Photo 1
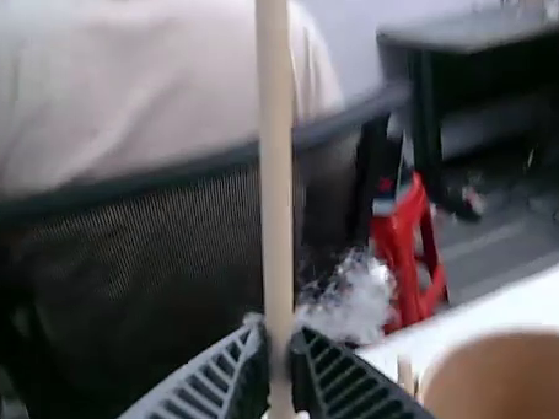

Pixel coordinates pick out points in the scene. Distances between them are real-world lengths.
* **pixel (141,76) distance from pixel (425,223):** 4 ft
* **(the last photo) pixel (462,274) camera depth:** 6 ft
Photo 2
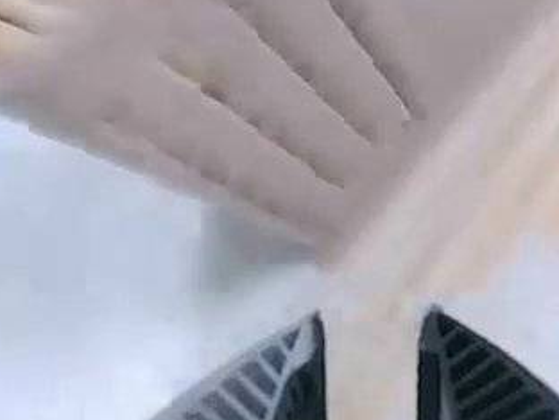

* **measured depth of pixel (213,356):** 1 ft
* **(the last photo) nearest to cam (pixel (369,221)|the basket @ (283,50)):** The basket @ (283,50)
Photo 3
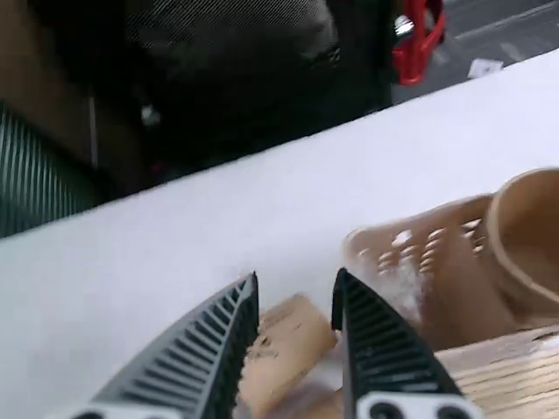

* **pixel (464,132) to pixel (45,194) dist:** 3 ft
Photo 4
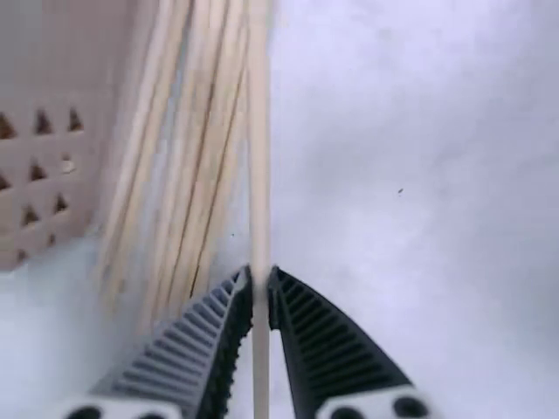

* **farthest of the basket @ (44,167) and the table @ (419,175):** The table
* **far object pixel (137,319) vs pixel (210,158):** Pixel (137,319)
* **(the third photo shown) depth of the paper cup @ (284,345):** 1 ft
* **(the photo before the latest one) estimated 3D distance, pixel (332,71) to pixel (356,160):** 1 ft
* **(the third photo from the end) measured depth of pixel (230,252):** 1 ft
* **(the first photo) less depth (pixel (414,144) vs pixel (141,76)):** Pixel (141,76)
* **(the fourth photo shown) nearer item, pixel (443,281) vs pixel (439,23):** Pixel (439,23)
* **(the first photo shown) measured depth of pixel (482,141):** 8 ft
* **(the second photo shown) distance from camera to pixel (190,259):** 1 ft
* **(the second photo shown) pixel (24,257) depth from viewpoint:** 1 ft
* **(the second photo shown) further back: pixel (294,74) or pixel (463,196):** Pixel (463,196)
